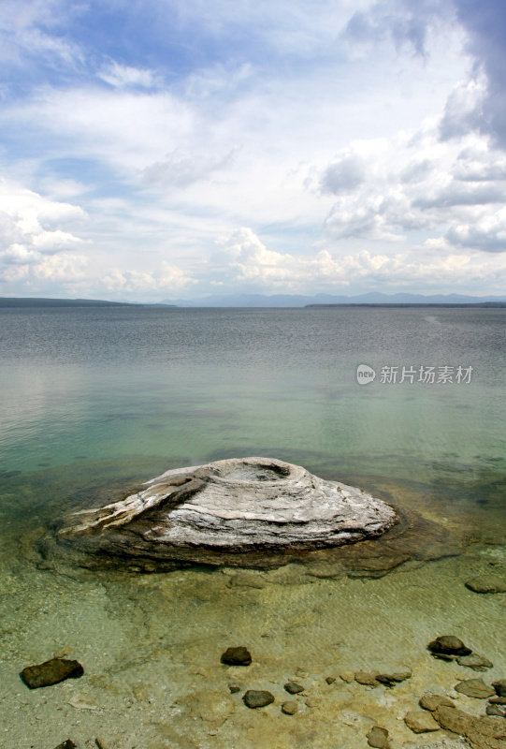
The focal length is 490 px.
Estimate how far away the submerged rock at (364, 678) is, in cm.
566.8
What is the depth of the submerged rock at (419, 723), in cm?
499.6
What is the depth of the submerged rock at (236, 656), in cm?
602.3
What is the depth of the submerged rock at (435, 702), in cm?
526.2
